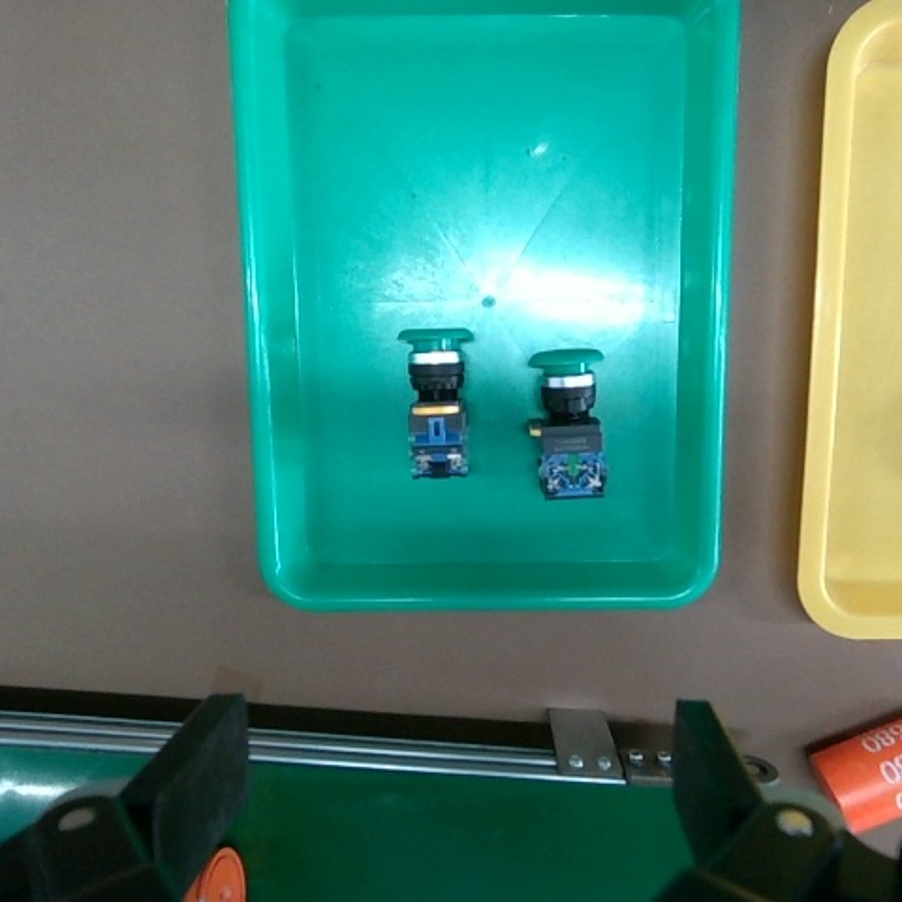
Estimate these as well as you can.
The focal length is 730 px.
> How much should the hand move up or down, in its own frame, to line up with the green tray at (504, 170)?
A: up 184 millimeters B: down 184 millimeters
A
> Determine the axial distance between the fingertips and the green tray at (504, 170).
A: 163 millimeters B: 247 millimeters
B
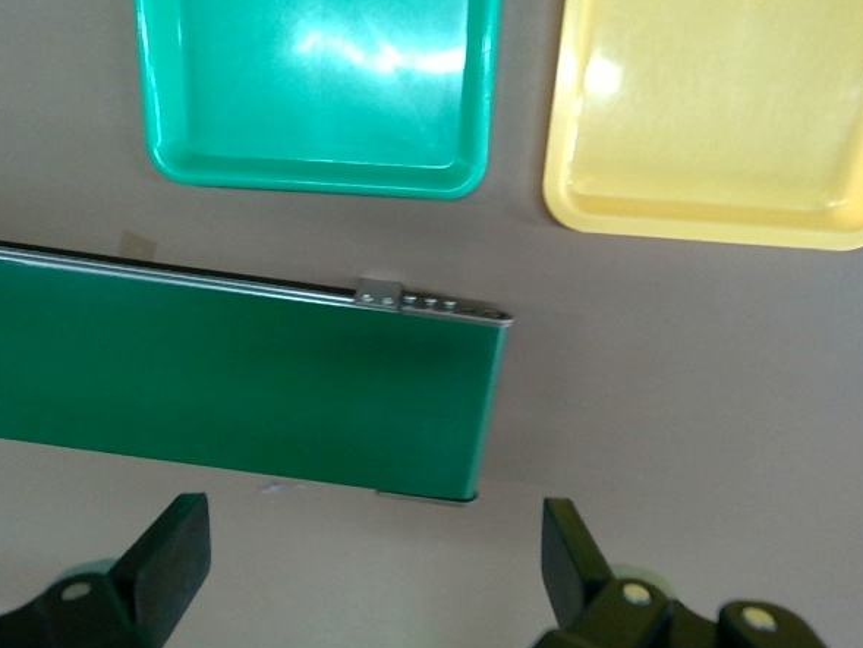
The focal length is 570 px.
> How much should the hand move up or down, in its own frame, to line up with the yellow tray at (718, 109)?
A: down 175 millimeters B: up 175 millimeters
B
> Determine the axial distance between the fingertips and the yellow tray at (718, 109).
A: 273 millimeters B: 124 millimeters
A
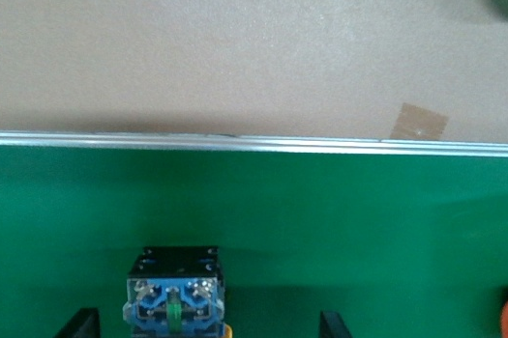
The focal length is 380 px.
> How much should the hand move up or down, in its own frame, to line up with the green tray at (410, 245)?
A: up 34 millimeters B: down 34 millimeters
A
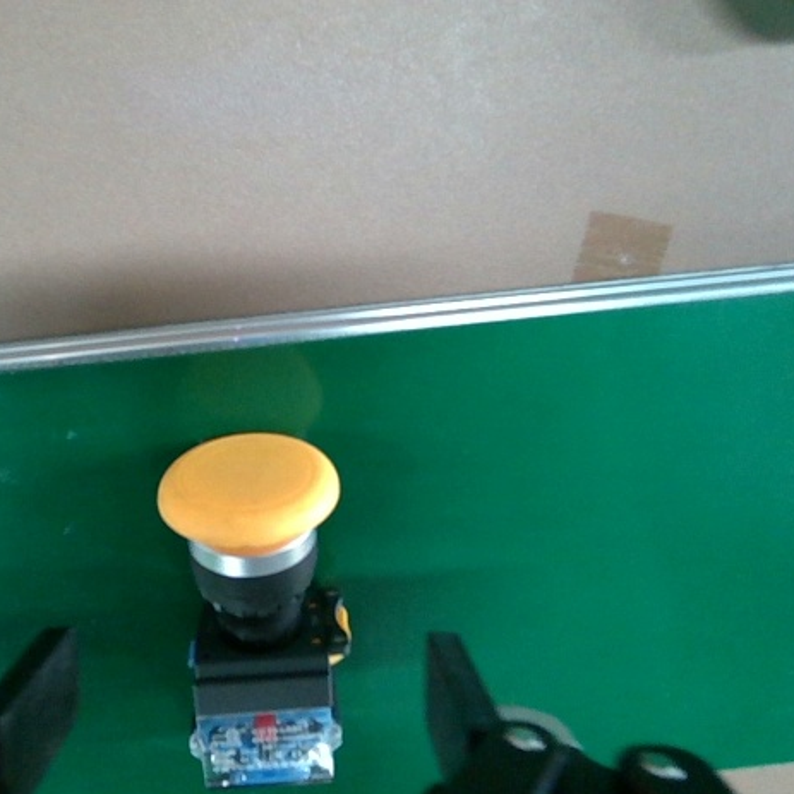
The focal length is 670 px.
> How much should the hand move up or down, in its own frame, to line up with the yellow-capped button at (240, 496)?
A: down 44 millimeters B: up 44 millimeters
B
